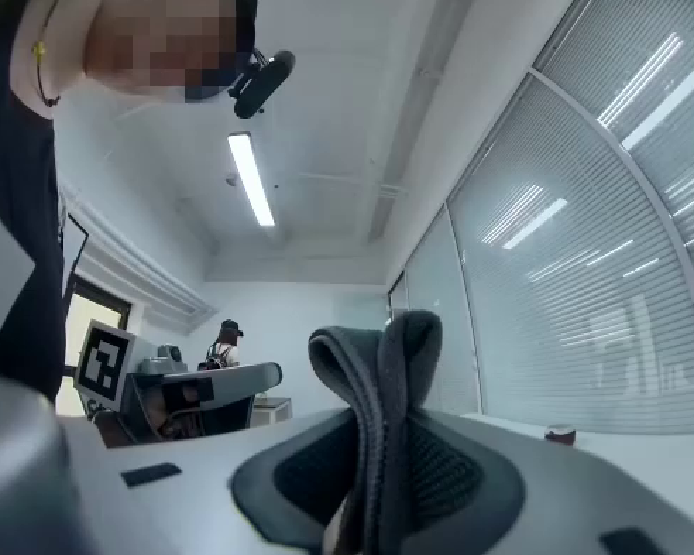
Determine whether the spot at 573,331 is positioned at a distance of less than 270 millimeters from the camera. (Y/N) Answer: N
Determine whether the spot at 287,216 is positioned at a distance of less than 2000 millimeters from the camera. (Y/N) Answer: N
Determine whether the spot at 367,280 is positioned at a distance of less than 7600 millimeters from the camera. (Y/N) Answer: Y
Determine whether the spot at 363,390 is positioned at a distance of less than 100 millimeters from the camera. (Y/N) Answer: Y
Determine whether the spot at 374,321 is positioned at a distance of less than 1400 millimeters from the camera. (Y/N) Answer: N
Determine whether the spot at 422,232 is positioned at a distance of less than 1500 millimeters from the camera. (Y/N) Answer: N
